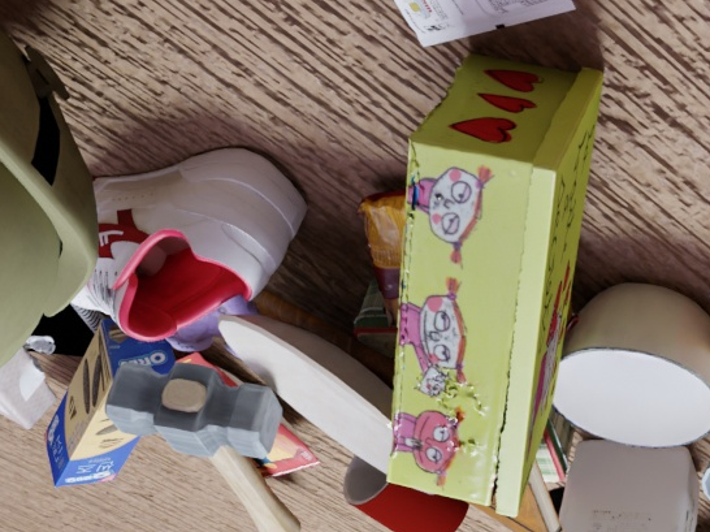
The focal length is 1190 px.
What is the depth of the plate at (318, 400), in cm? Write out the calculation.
Edges: (221, 318), (392, 450)
Physical span ~ 14.4 cm
Apparent span = sqrt((392 - 221)**2 + (450 - 318)**2) = 216 px
Distance = focal length * physical span / apparent span = 1190 * 14.4 / 216 = 79.3 cm
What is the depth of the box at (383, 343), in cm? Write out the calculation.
Edges: (360, 308), (566, 475)
Physical span ~ 19.3 cm
Apparent span = sqrt((566 - 360)**2 + (475 - 308)**2) = 265 px
Distance = focal length * physical span / apparent span = 1190 * 19.3 / 265 = 86.7 cm
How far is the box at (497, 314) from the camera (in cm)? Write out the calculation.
Edges: (514, 61), (450, 498)
Physical span ~ 23.8 cm
Apparent span = sqrt((514 - 450)**2 + (498 - 61)**2) = 442 px
Distance = focal length * physical span / apparent span = 1190 * 23.8 / 442 = 64.1 cm
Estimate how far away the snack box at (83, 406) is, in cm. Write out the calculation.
Edges: (133, 338), (58, 487)
Physical span ~ 13.8 cm
Apparent span = sqrt((133 - 58)**2 + (487 - 338)**2) = 167 px
Distance = focal length * physical span / apparent span = 1190 * 13.8 / 167 = 98.3 cm
